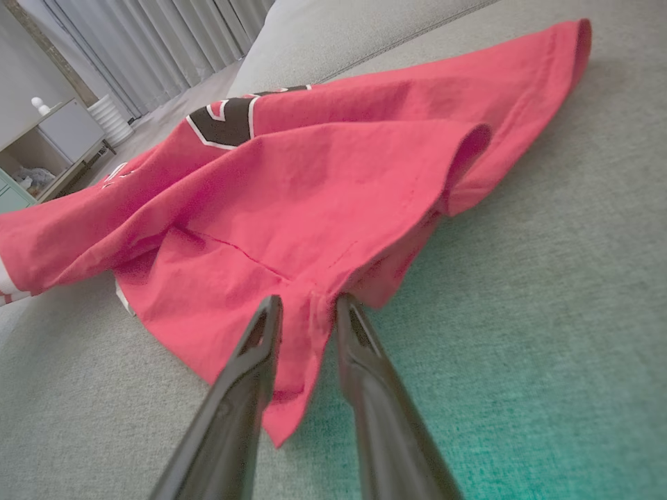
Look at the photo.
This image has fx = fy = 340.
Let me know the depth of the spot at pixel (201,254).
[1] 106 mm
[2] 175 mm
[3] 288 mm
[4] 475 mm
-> 2
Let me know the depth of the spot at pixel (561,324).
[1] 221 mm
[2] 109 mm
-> 2
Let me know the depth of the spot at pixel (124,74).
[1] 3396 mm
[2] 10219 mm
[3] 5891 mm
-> 1
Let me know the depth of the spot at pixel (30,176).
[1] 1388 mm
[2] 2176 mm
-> 2
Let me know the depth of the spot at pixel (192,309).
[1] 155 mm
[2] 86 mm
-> 1
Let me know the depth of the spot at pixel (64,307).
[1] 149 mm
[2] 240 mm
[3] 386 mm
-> 2
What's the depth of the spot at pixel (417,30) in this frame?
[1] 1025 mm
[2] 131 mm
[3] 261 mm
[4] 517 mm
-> 4
